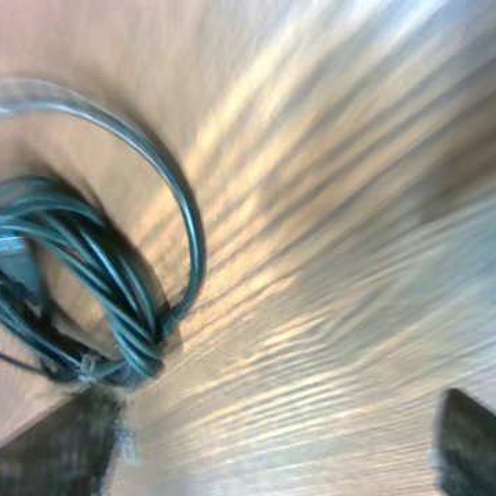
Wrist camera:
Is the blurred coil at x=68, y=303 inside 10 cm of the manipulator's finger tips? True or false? false
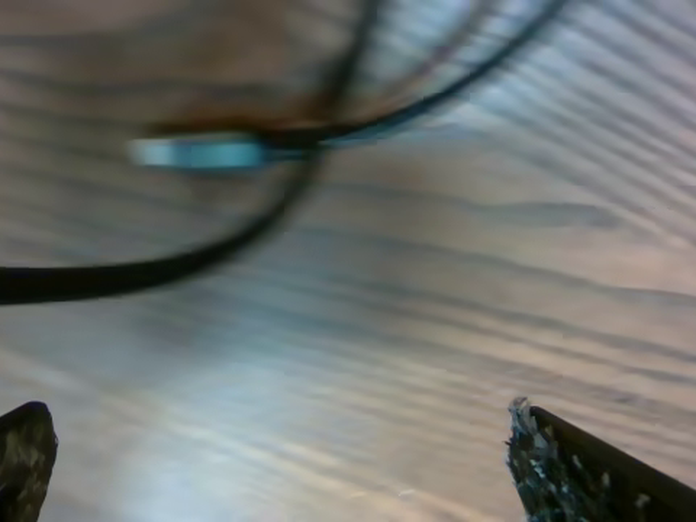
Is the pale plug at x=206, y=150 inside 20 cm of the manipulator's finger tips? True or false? true
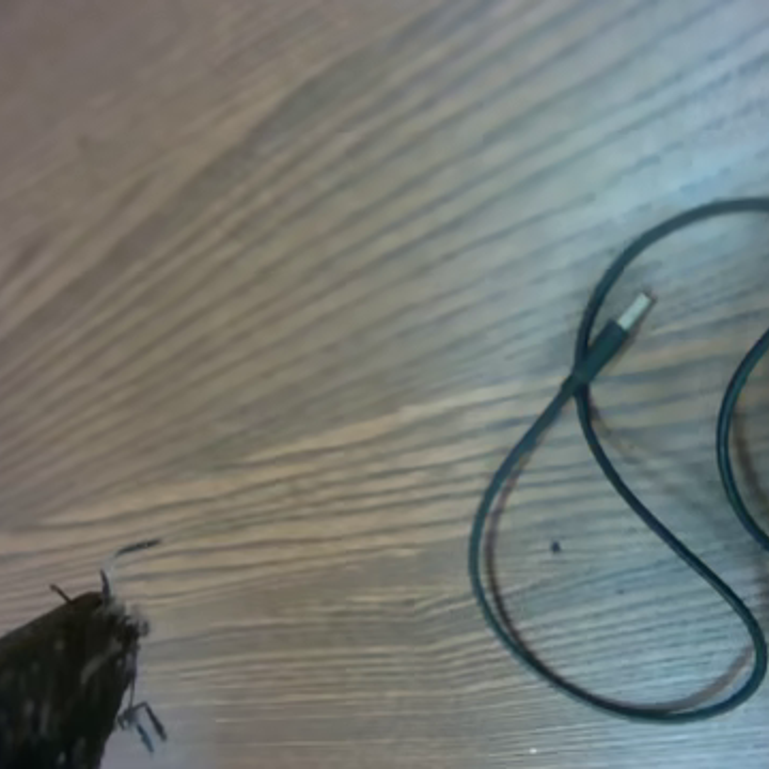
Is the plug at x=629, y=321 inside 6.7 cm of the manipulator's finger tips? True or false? false
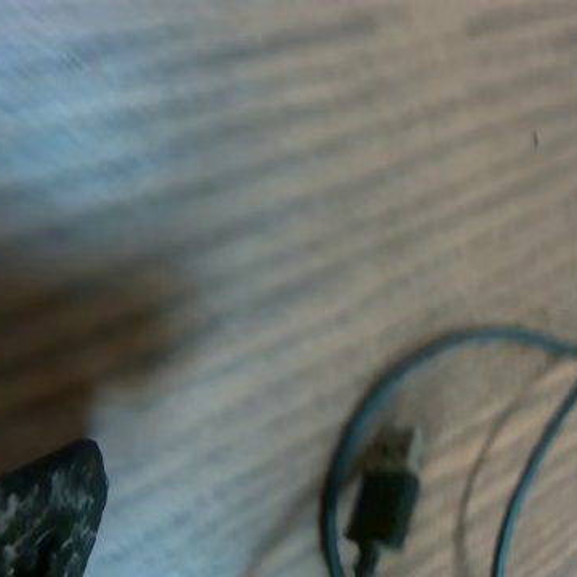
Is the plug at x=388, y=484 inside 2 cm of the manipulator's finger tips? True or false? false
